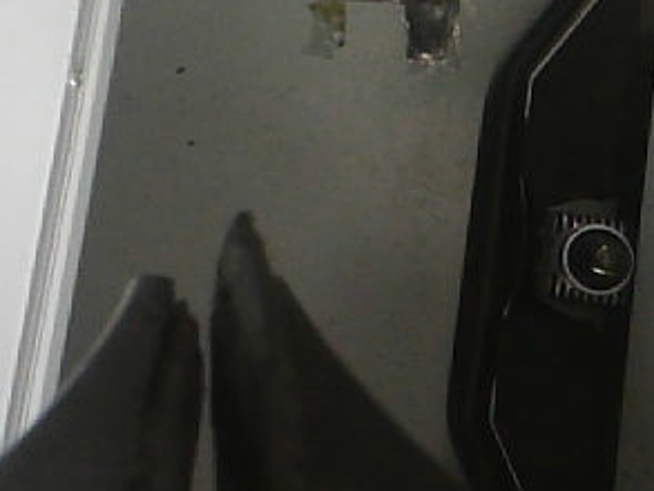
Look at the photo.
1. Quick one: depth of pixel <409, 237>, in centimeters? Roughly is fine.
100 cm
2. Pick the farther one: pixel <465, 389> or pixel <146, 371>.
Pixel <465, 389>
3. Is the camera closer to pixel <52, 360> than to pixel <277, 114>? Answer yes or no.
Yes
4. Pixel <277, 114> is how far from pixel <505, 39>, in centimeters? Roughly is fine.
22 cm
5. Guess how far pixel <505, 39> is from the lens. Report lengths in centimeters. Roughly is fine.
101 cm
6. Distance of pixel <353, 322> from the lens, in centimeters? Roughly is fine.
100 cm
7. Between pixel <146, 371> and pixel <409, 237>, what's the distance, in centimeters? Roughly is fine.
91 cm
